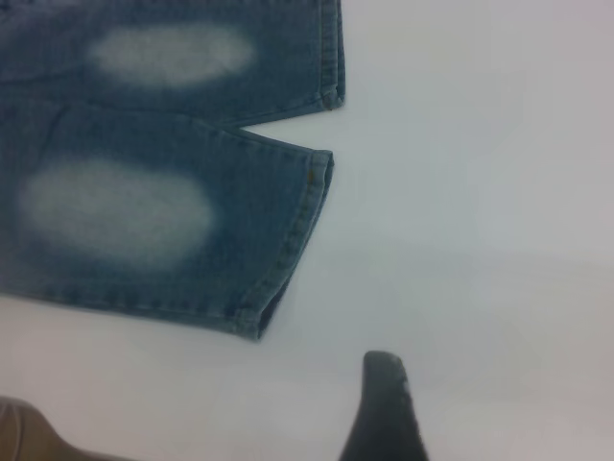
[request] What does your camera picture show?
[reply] It shows the legs of a blue denim garment with faded patches, lying on a plain white surface.
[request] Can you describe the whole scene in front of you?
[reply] Two legs of a blue denim garment, each with a pale faded patch, come in from the left and lie on a white surface. The right side of the surface is empty. A dark gripper finger shows at the bottom, and part of a brownish object is in the bottom-left corner.
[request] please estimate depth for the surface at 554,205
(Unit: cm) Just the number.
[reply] 48.9
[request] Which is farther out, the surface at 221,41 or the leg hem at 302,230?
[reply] surface at 221,41
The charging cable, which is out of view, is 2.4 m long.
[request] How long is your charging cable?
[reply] 2.4 m
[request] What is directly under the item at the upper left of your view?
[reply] A white surface
